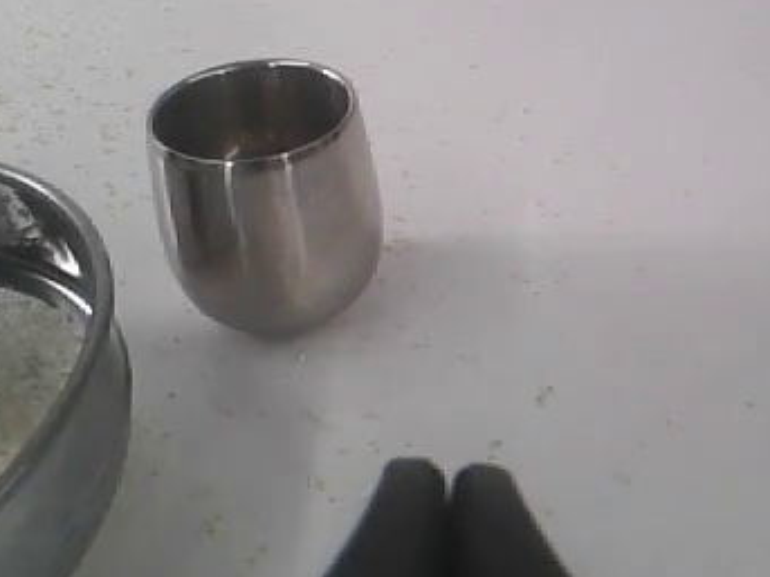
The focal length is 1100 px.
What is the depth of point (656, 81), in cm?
51.9
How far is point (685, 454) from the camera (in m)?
0.337
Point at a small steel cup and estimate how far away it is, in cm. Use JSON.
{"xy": [266, 196], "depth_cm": 35.1}
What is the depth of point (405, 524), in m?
0.100
